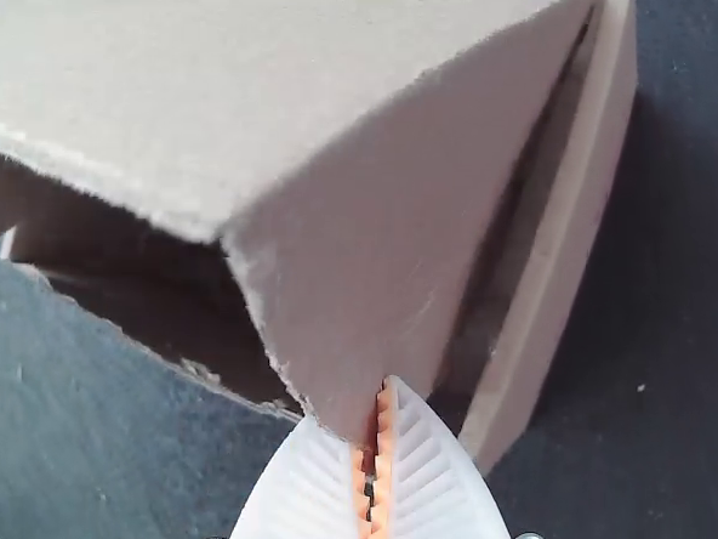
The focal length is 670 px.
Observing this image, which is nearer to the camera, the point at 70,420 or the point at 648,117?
the point at 648,117

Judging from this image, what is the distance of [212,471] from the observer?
0.889 feet

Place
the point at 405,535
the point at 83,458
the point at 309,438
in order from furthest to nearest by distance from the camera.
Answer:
the point at 83,458 > the point at 309,438 > the point at 405,535

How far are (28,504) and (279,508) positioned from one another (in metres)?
0.298

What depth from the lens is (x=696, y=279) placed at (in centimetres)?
19.9

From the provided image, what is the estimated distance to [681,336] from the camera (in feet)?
0.657

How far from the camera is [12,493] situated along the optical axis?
1.097 feet

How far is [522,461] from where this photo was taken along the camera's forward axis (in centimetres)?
21.9

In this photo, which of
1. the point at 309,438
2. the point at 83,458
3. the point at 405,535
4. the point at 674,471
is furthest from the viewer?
the point at 83,458

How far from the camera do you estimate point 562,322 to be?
20.6 cm

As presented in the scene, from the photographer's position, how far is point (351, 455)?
12.5cm

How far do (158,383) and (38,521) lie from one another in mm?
142

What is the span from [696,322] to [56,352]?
29.9 cm

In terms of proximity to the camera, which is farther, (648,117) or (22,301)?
(22,301)

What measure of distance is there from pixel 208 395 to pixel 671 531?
0.195 m

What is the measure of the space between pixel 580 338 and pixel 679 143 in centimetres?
7.8

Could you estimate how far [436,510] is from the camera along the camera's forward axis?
11.0 centimetres

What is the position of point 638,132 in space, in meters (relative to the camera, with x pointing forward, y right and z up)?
(0.211, 0.098, 0.049)

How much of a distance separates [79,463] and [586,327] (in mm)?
254

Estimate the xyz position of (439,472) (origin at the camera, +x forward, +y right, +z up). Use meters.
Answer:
(0.119, 0.015, -0.038)

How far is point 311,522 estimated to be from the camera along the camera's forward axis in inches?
4.27

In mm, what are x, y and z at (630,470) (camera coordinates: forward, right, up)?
(203, 93, -68)

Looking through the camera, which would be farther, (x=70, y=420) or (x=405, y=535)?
(x=70, y=420)
